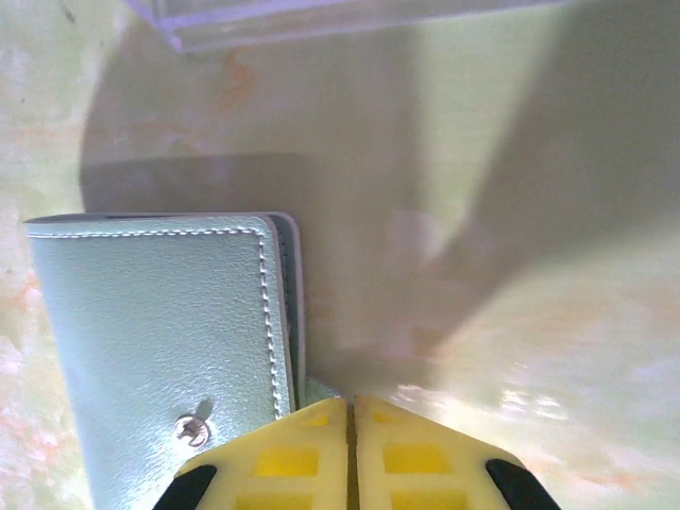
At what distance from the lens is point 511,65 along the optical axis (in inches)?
3.17

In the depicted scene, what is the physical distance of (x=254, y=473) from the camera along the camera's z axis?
0.063 metres

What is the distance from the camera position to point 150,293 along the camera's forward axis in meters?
0.099

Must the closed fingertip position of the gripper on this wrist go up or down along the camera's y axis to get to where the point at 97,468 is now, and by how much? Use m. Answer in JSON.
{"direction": "down", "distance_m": 0.026}

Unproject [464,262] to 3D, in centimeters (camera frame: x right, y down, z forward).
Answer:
(2.7, 0.2, 9.3)

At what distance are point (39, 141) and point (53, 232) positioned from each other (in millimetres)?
35

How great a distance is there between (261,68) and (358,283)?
5.5cm

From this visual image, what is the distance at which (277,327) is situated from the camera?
0.093m

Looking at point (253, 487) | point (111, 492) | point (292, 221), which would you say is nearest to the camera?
point (253, 487)

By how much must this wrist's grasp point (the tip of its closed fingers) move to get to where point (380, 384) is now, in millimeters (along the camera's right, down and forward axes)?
(8, -3, 14)

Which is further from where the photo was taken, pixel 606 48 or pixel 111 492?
pixel 111 492

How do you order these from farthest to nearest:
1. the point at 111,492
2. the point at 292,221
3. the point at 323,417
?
1. the point at 111,492
2. the point at 292,221
3. the point at 323,417

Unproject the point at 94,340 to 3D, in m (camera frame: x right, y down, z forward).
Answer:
(-0.065, 0.022, 0.108)

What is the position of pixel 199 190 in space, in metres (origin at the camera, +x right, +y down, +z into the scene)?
(-0.037, -0.017, 0.107)

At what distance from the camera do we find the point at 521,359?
9.5cm

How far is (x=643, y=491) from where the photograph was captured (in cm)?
9.4

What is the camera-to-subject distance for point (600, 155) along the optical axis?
80 millimetres

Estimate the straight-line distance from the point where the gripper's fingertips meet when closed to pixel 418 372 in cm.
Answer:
2.1

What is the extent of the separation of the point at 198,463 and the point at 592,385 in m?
0.083

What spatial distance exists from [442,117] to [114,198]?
0.299 ft

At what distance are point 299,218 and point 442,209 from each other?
0.112 ft

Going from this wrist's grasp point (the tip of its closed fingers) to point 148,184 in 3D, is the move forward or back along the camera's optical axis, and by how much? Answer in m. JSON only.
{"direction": "forward", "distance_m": 0.019}

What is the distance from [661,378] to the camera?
87mm

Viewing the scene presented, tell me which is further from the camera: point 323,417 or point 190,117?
point 190,117

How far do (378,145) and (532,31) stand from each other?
0.119 feet

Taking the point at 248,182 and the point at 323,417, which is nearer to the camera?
the point at 323,417

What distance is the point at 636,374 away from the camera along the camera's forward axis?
0.088m
